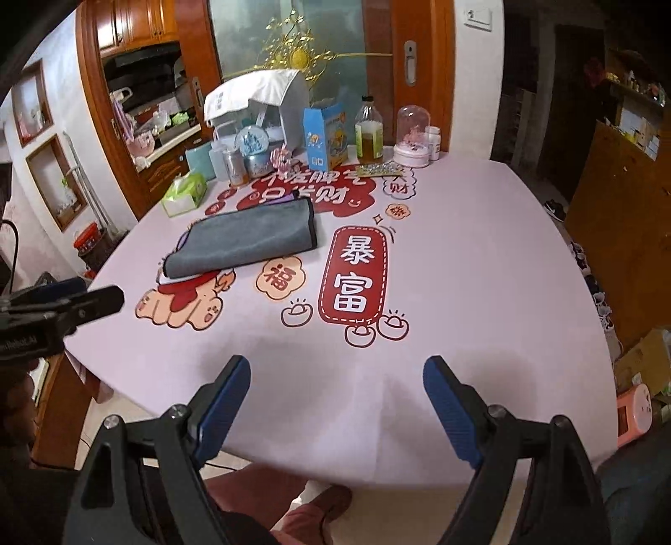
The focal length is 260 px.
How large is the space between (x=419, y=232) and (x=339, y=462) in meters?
0.394

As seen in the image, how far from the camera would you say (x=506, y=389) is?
0.255 meters

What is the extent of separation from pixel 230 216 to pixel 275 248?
19.3cm

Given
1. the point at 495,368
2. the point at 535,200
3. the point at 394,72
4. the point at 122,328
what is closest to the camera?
the point at 495,368

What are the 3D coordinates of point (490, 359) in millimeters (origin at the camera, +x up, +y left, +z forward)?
(-93, -202, 285)

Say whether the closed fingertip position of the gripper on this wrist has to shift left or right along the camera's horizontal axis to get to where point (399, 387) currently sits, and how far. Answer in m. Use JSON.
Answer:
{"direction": "right", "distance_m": 0.073}

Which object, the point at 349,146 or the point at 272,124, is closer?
the point at 272,124

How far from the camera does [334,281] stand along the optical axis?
391mm

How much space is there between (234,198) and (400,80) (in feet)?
2.072

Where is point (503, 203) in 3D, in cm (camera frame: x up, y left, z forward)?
(21.0, -41.3, 51.3)

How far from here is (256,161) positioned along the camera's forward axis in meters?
0.617

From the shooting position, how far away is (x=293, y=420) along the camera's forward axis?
263mm

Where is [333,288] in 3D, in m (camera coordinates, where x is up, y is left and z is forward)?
(0.000, 0.005, 0.382)

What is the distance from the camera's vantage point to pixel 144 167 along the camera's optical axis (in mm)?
1154

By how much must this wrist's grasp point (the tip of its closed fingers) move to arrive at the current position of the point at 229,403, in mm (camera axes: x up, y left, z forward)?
(-10, 44, -40)

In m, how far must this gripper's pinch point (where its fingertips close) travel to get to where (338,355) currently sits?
0.190

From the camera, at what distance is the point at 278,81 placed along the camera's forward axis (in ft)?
1.749

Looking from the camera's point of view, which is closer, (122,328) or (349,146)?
(122,328)

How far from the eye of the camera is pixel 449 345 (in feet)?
1.003

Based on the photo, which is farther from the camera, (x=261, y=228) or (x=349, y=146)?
(x=349, y=146)

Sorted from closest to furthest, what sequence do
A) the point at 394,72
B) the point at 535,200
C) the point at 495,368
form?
the point at 495,368 → the point at 535,200 → the point at 394,72

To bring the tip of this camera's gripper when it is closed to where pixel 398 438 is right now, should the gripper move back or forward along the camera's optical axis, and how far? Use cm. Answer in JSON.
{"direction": "forward", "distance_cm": 11.2}

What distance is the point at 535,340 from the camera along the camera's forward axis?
0.290 m

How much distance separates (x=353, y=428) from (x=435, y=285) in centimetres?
23.7

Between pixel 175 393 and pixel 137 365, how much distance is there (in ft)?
0.342

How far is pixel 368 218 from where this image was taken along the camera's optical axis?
19.28 inches

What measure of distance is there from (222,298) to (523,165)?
3.693 m
